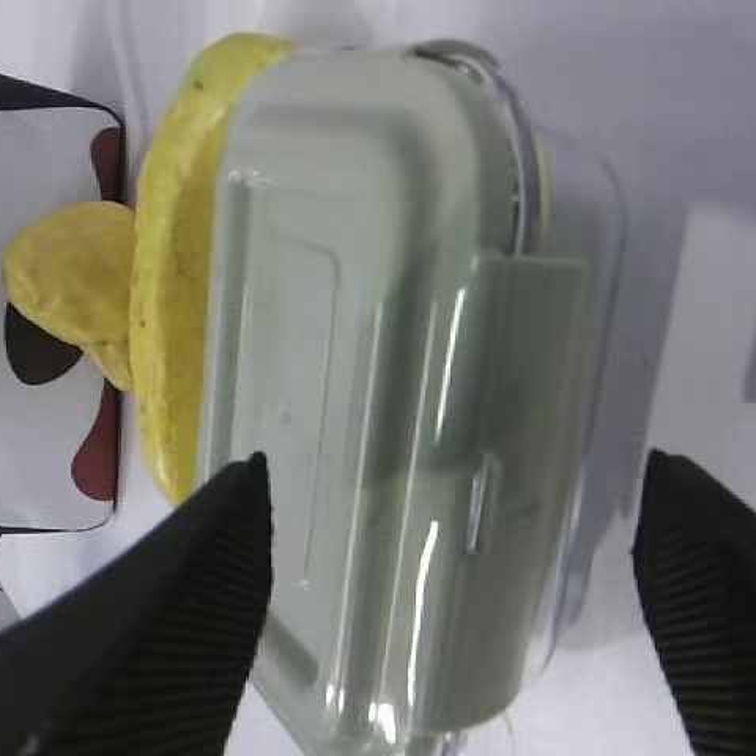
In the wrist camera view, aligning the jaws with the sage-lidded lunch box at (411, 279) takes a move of 1 centimeter left and 3 centimeters up.
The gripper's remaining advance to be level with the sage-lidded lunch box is 2 centimeters.
